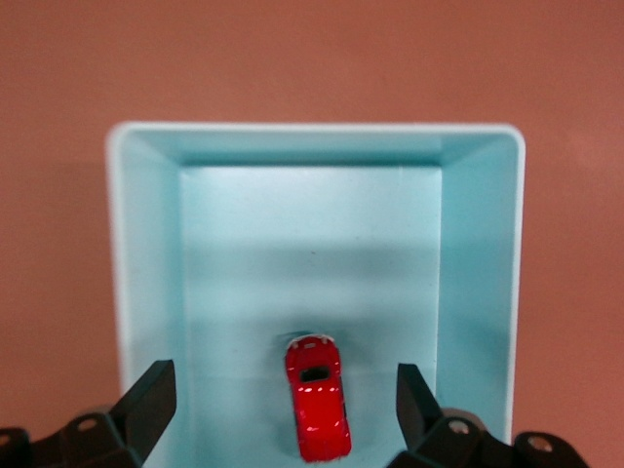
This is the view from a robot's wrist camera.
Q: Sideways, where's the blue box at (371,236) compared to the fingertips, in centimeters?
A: Right by 6.3 centimeters.
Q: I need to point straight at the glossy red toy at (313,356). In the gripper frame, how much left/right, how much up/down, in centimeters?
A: Right by 1.1 centimeters; down by 5.2 centimeters.
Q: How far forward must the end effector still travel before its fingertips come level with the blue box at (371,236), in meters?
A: 0.172 meters.
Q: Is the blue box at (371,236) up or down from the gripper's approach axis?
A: Up.
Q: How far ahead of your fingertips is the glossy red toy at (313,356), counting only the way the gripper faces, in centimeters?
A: 13.1 centimeters.
